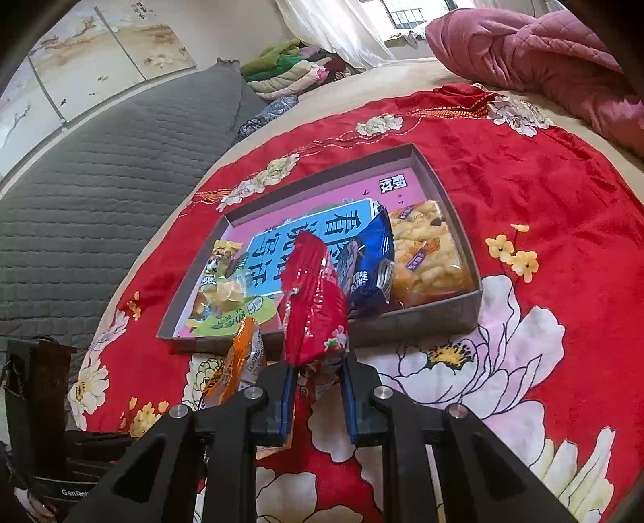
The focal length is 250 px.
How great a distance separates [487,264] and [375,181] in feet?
0.591

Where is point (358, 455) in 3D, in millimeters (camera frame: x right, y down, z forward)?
(22, 97, 112)

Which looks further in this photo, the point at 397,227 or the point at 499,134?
the point at 499,134

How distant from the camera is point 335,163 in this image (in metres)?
0.348

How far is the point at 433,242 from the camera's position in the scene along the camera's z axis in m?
0.141

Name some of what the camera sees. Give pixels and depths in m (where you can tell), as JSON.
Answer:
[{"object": "grey quilted mat", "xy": [101, 161]}, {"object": "red packet", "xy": [314, 298]}, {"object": "pink quilt", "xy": [543, 48]}, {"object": "grey box tray", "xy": [419, 318], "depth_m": 0.128}, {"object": "blue packet", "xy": [370, 266], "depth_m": 0.130}]

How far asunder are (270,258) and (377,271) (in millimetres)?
168

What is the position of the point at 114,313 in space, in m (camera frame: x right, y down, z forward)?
(-0.444, 0.068, 0.397)

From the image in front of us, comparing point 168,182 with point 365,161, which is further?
point 168,182

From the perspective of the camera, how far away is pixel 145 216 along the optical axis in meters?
0.660

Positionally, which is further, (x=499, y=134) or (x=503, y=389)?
(x=499, y=134)

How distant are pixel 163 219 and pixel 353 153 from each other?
707 mm

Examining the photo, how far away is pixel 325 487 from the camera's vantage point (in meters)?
0.104

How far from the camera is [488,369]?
0.108 meters

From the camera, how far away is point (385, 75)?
0.824 metres

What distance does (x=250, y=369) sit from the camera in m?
0.128

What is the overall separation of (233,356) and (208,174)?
2.879 feet

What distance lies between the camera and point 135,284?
0.403 m
